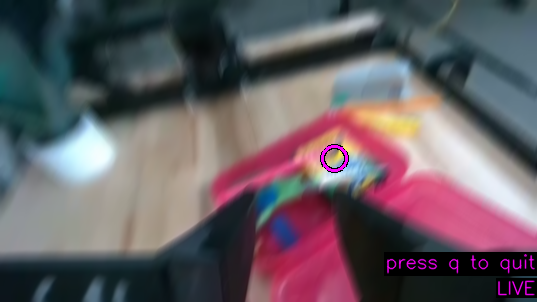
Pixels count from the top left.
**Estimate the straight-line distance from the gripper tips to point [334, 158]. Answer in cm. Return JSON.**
{"estimate_cm": 24.5}

